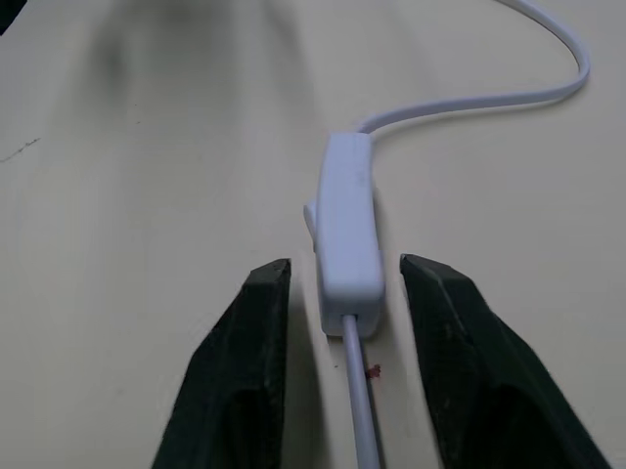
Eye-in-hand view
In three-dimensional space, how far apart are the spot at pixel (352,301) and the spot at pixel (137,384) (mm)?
61 mm.

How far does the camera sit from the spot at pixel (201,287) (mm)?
116 mm.

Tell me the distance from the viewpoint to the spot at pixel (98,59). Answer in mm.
188 mm.

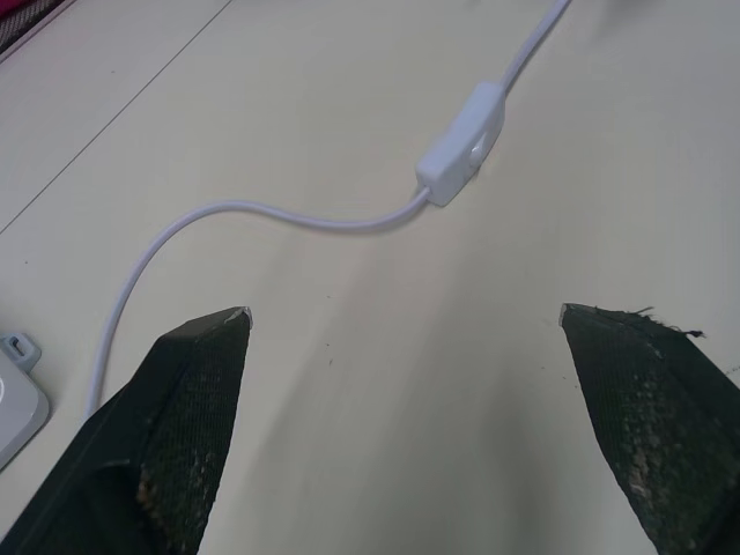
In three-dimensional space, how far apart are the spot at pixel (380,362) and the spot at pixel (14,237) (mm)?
247 mm.

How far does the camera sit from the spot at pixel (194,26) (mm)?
351 mm.

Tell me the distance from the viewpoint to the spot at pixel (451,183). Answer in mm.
200 mm.

